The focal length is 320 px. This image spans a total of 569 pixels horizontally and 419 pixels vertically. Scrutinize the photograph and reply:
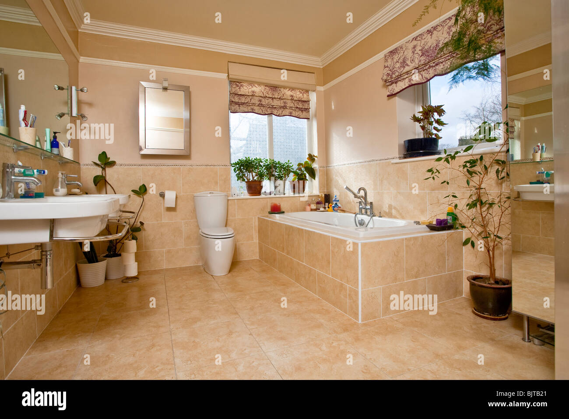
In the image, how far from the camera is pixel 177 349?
1.72m

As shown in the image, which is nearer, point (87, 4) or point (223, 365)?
point (223, 365)

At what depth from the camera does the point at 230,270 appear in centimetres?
336

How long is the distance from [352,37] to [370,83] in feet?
2.05

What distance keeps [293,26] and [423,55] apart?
1.43m

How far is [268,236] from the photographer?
11.6ft

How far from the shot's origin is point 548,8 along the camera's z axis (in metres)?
1.39

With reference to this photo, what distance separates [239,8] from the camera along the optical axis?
9.91 feet

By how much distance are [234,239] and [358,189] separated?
146 cm

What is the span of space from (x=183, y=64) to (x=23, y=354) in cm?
303

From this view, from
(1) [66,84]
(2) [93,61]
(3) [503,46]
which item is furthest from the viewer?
(2) [93,61]

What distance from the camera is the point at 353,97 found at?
11.9 feet

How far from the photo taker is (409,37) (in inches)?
111

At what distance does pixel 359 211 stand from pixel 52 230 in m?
2.62

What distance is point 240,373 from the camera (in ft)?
4.84

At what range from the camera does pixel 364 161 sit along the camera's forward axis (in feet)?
11.4

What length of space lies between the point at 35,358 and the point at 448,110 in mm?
3363

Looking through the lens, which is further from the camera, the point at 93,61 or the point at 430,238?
the point at 93,61

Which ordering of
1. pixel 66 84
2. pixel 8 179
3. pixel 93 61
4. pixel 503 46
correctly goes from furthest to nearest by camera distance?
pixel 93 61
pixel 66 84
pixel 503 46
pixel 8 179

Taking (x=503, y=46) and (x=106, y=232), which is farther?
(x=106, y=232)

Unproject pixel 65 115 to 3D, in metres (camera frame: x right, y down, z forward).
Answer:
(-1.83, -0.78, 2.65)

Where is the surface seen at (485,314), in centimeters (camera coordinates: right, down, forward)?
(130, 68, 205)
